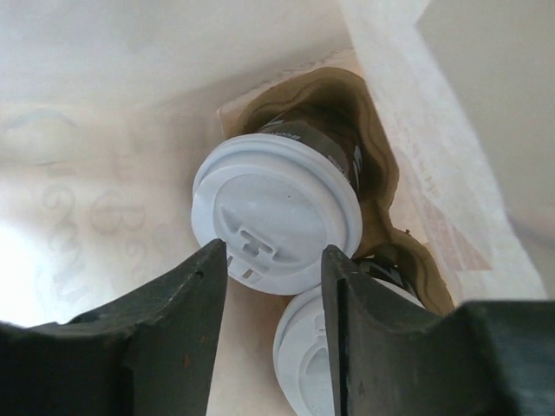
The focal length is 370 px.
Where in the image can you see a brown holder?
(384, 165)

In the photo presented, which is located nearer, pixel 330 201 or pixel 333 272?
pixel 333 272

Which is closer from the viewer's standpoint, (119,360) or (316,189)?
(119,360)

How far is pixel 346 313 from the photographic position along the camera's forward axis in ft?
0.260

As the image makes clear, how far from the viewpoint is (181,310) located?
0.086 metres

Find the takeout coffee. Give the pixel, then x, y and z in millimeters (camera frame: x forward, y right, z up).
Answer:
[271, 195], at (154, -2, 5)

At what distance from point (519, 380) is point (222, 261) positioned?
0.114 metres

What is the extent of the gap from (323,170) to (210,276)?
0.199 feet

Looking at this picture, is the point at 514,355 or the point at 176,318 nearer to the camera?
the point at 514,355

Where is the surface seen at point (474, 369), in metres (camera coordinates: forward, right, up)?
(0.032, 0.017, -0.014)

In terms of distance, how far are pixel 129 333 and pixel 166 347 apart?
0.050 ft

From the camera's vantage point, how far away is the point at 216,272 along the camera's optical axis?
12.8cm

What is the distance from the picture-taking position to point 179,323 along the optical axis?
8.4 cm

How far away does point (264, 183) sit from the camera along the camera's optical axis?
0.497 feet

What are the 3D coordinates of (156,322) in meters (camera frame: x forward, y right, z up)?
(0.073, -0.023, -0.022)

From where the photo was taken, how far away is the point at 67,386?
48 millimetres

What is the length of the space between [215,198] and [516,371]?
14.4 cm

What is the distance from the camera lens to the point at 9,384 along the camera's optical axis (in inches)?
1.51

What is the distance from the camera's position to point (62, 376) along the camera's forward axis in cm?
4.7
